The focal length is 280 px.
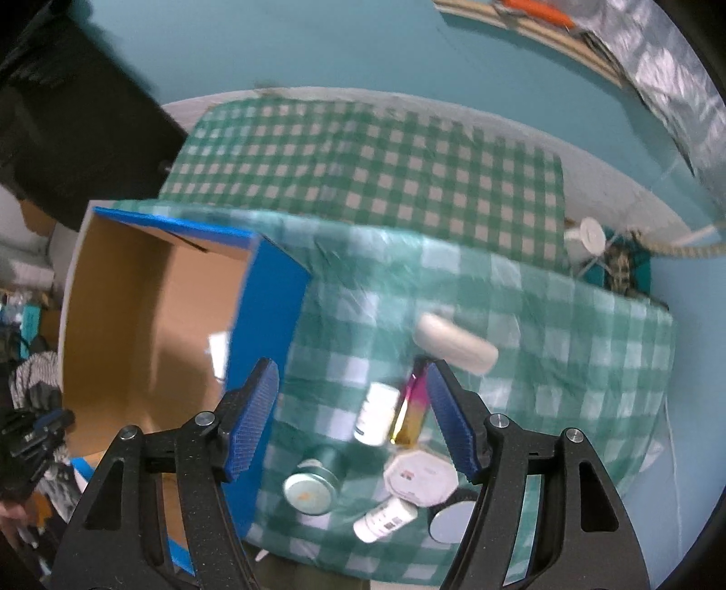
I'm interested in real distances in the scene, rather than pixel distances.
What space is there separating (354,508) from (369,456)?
0.07 metres

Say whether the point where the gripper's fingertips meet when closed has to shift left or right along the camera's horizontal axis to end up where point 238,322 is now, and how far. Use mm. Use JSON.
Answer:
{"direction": "left", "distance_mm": 63}

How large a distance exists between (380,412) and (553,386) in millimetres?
175

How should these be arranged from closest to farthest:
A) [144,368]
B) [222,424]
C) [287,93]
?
[222,424]
[144,368]
[287,93]

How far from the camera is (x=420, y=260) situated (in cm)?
24.5

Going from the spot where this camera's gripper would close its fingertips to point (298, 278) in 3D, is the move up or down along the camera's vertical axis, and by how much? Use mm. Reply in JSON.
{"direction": "up", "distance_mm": 49}

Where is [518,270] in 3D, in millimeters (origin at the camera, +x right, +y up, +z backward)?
(158, 22, -231)

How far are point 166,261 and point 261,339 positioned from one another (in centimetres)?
20.5

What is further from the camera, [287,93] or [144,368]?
[287,93]

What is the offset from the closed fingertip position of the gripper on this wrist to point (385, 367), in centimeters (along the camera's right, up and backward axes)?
(2.9, -2.8, -10.8)

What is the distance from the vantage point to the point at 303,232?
0.861ft

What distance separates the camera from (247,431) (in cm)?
7.8

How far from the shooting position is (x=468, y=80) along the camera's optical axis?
1.513 feet

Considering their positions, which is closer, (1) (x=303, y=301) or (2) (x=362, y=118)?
(1) (x=303, y=301)

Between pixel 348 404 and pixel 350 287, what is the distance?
10.6 centimetres

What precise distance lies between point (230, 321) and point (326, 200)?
16.84 inches

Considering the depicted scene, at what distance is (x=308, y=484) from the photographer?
0.562ft

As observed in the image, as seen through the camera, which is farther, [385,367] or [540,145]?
[540,145]

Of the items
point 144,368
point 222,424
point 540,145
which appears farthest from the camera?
point 540,145

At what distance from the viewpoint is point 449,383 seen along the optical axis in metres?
0.09

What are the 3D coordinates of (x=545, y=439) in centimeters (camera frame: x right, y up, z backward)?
(6.3, -4.7, -6.5)

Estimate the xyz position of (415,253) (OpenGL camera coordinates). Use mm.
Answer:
(57, 36, -246)

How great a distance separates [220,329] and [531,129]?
2.608 feet

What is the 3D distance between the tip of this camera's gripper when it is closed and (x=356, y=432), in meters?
0.12

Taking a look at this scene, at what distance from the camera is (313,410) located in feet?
0.79

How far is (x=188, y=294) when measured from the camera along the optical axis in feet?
0.89

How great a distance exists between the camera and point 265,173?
676mm
